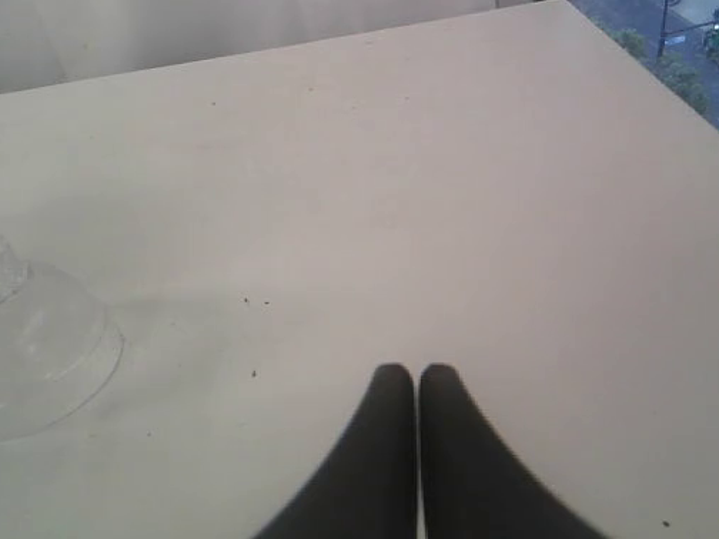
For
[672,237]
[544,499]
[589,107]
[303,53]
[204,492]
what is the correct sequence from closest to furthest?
[544,499] → [204,492] → [672,237] → [589,107] → [303,53]

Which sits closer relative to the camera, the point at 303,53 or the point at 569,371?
the point at 569,371

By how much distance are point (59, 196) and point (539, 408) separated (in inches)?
14.74

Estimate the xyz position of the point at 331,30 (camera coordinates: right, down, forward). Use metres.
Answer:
(-0.029, -0.255, 0.747)

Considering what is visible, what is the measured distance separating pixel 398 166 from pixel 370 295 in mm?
134

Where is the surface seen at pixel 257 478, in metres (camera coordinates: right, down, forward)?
(-0.044, 0.090, 0.311)

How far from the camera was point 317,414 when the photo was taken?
33.2cm

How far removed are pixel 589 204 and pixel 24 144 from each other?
44.6 cm

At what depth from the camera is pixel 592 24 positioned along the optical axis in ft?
2.089

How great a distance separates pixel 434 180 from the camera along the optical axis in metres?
0.470

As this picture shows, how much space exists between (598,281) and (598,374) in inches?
2.61

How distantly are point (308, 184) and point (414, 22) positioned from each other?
1.161 feet

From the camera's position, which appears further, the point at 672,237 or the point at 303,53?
the point at 303,53

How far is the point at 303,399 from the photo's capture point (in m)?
0.340

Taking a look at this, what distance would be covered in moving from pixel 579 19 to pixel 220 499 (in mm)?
549

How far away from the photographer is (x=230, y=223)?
1.518ft

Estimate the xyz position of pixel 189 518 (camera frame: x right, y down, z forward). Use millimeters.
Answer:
(-70, 103, 301)

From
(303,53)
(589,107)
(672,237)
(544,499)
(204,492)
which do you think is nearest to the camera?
(544,499)

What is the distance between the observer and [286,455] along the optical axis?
317 mm

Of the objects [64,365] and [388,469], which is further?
[64,365]

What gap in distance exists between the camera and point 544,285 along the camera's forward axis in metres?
0.377

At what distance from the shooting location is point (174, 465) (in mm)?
322

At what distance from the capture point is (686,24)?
72.89 inches
